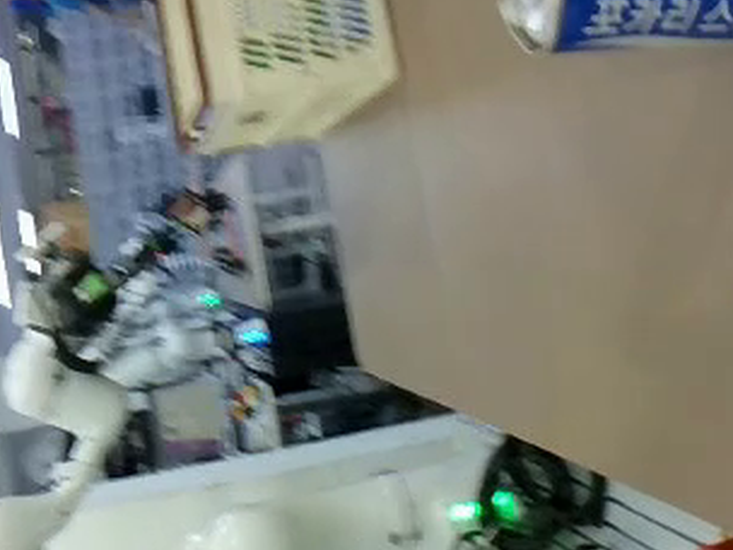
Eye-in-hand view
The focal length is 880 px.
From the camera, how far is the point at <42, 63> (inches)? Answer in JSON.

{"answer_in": 187.7}

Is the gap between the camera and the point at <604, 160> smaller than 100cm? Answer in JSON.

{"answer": true}

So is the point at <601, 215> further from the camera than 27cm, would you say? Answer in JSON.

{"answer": true}

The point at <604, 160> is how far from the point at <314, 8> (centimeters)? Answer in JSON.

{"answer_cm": 35.2}

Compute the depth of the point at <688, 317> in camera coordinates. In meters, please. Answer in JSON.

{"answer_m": 0.550}

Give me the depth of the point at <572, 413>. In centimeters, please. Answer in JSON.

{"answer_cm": 74.9}

